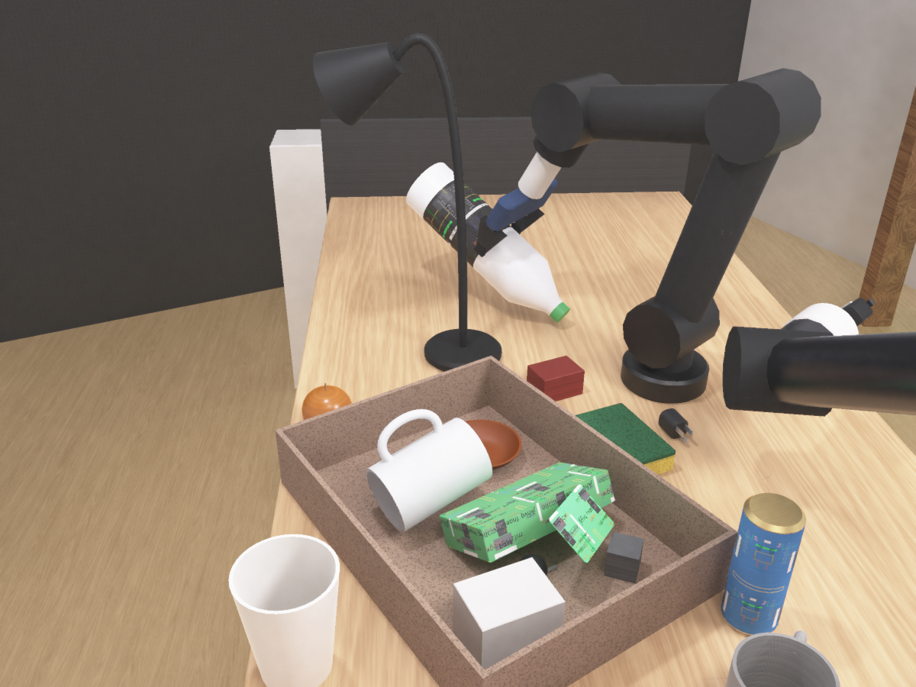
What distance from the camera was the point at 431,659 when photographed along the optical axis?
736 millimetres

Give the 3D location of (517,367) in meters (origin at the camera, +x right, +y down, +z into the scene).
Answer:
(0.085, 0.035, 1.211)

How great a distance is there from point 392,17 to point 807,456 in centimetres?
277.4

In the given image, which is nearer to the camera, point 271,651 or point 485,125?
point 271,651

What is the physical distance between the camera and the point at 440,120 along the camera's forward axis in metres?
1.763

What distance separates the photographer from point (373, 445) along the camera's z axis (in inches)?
40.59

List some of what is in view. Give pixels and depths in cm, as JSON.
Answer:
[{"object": "box", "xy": [557, 378], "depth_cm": 111.5}]

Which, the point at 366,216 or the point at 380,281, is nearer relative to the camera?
the point at 380,281

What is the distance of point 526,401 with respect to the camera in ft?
3.413

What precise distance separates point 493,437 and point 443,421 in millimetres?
77

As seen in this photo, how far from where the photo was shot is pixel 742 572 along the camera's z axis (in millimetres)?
762

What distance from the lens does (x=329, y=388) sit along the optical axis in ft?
3.442

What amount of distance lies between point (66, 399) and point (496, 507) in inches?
94.69

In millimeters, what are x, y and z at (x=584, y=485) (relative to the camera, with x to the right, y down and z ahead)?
(131, 147, 874)

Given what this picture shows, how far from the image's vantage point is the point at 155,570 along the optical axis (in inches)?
84.92

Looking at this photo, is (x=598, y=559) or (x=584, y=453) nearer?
(x=598, y=559)

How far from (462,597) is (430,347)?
0.527 metres

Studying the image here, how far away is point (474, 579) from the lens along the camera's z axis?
763 millimetres
